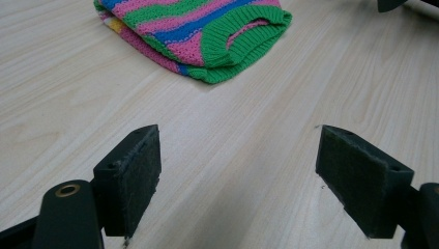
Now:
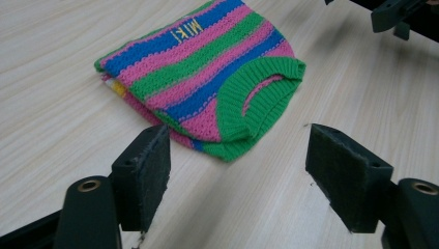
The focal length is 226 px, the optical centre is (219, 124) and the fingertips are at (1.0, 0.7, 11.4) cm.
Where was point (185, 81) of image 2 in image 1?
[174, 17]
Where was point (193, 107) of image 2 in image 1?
[179, 36]
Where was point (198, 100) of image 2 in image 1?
[185, 32]
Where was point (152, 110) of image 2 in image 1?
[142, 35]
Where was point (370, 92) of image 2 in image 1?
[356, 42]
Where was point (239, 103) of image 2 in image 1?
[223, 37]
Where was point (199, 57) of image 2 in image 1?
[189, 3]
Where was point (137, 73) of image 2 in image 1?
[130, 6]
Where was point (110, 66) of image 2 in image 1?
[106, 1]
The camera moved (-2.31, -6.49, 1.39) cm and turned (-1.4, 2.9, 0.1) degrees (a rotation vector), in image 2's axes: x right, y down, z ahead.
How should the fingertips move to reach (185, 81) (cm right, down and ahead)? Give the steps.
In image 1: (174, 17)
Lens distortion: small
With the camera's turn undone = (174, 17) rotated by (1.4, -2.9, -0.1) degrees = (161, 9)
Shift in y = 9 - 81 = -72 px
Pixels from centre = 9 - 124 = -115 px
Depth = (focal length × move down - pixels from centre × move ahead) / shift = (226 × (-6.49) - (-115) × 1.39) / (-72) = (-1466.74 - (-159.85)) / (-72) = -1306.89 / (-72) = 18.2 cm
Right of the camera = (x - centre x) × depth / focal length = (185 - 219) × 18.2 / 226 = -2.7 cm
Down from the camera = (y - centre y) × depth / focal length = (81 - 124) × 18.2 / 226 = -3.5 cm
Offset = (right, down, depth) - fingertips = (-2.7, -3.5, 18.2) - (1.0, 0.7, 11.4) = (-3.7, -4.2, 6.8) cm
Is that point where the fingertips would close? no
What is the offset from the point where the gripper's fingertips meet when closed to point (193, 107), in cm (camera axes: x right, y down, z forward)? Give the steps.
In image 1: (179, 36)
Lens distortion: small
With the camera's turn undone = (179, 36) rotated by (1.4, -2.9, -0.1) degrees = (166, 29)
Shift in y = 29 - 107 = -78 px
Pixels from centre = 29 - 124 = -95 px
Depth = (focal length × move down - pixels from centre × move ahead) / shift = (226 × (-6.49) - (-95) × 1.39) / (-78) = (-1466.74 - (-132.05)) / (-78) = -1334.69 / (-78) = 17.1 cm
Right of the camera = (x - centre x) × depth / focal length = (193 - 219) × 17.1 / 226 = -2.0 cm
Down from the camera = (y - centre y) × depth / focal length = (107 - 124) × 17.1 / 226 = -1.3 cm
Offset = (right, down, depth) - fingertips = (-2.0, -1.3, 17.1) - (1.0, 0.7, 11.4) = (-3.0, -2.0, 5.7) cm
Is that point where the fingertips would close? no
